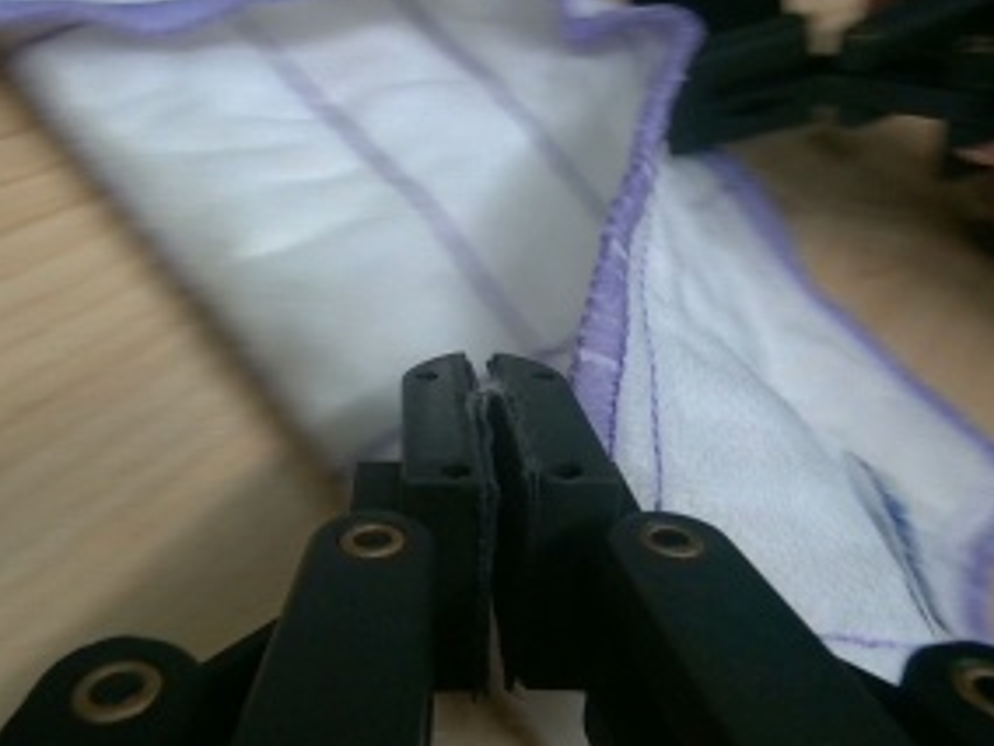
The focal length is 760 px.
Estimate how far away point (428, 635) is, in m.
0.060
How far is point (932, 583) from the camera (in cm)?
14.1
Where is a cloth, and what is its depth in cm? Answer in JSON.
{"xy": [365, 204], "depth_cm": 12.3}
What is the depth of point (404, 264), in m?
0.119
